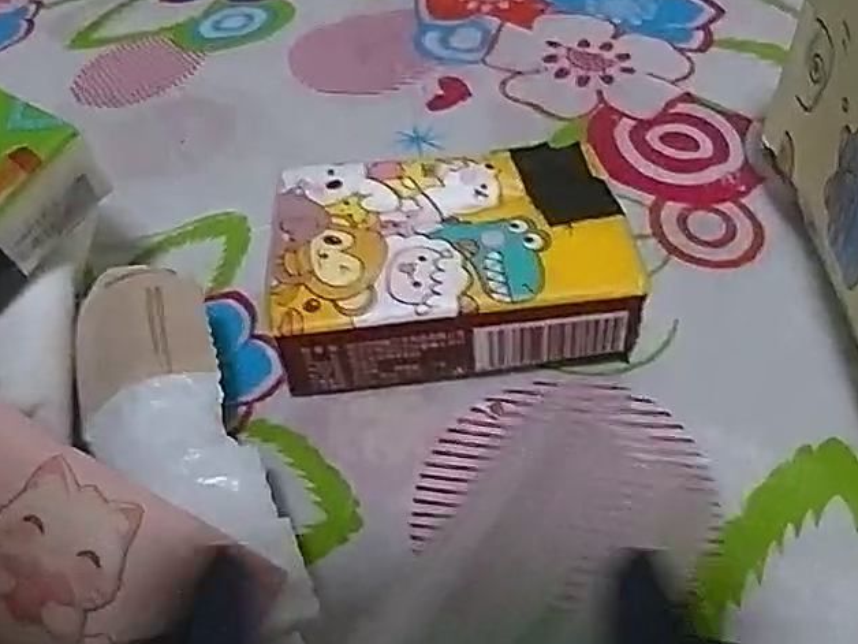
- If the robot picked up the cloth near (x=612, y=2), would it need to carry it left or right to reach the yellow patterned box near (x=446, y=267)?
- left
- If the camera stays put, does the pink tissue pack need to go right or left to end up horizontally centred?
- right
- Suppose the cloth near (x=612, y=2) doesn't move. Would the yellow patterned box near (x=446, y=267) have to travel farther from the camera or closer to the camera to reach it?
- farther
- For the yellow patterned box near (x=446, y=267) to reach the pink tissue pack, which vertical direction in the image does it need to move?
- down
